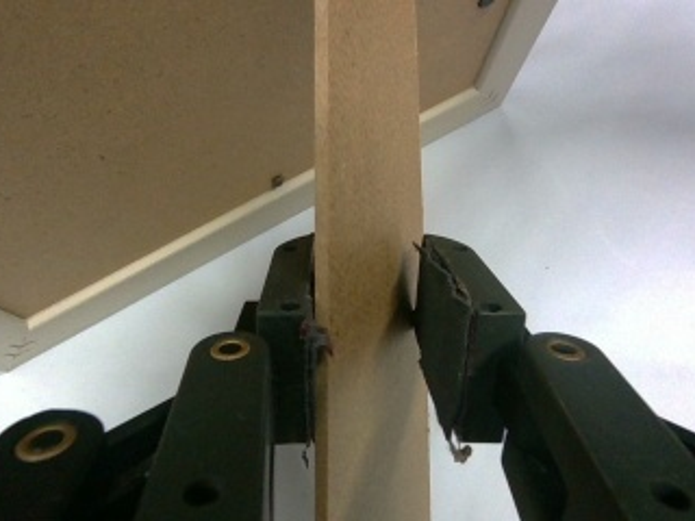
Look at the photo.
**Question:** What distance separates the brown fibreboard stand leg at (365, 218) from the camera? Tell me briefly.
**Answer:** Somewhere near 9.0cm.

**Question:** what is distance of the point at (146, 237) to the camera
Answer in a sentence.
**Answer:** It's 17.1cm away.

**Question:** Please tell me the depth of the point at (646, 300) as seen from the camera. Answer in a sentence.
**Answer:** I'd say 18.5cm.

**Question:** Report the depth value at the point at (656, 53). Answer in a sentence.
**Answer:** Its depth is about 25.1cm.

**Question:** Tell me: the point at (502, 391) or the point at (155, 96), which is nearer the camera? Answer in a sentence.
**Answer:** It looks like the point at (502, 391) is nearer.

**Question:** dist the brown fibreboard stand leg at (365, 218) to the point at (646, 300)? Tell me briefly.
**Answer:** Close to 14.7cm.

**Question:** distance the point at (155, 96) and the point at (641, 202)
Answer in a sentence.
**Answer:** That's roughly 19.7cm.

